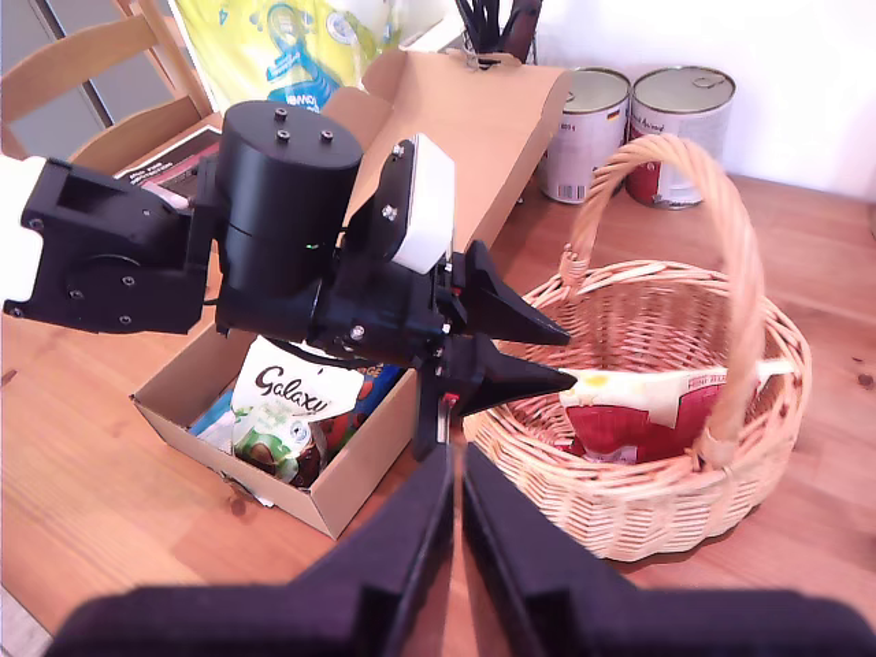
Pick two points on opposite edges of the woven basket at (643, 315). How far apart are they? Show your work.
True span ≈ 18.7 cm
Opposite edges: (536, 288), (795, 434)
Apparent span = √((795 - 536)² + (434 - 288)²) = 297 px
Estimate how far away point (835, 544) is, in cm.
41.5
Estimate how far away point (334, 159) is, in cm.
27.0
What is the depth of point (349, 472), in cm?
44.3
